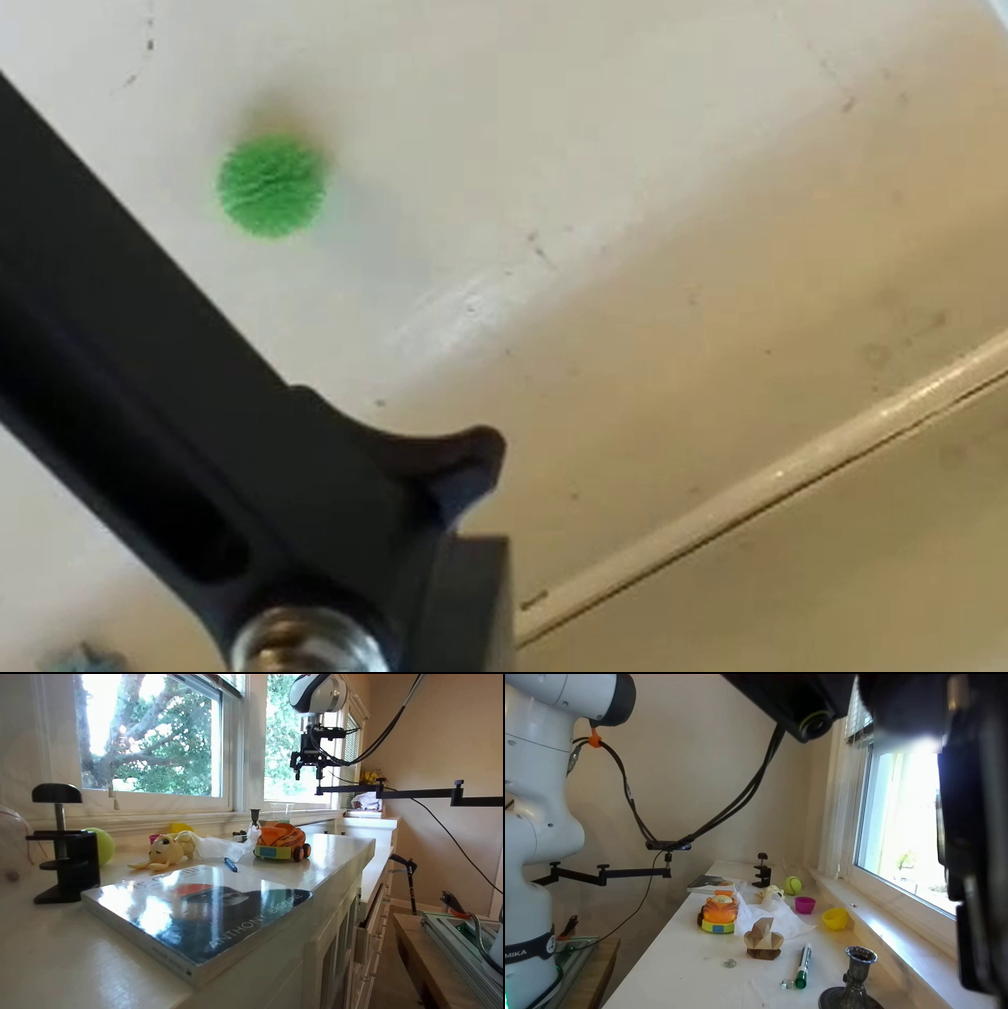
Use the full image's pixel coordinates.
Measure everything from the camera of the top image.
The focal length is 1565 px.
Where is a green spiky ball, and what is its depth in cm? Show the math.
Location: (272, 188)
Endpoints: (217, 187), (325, 187)
Size in the image = 325 - 217 = 108 px
Physical size: about 4.3 cm
Distance = focal length * physical size / size in the image = 1565 * 4.3 / 108 = 62.3 cm
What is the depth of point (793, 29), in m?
0.561
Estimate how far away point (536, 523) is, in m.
0.675
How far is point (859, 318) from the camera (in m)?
0.613
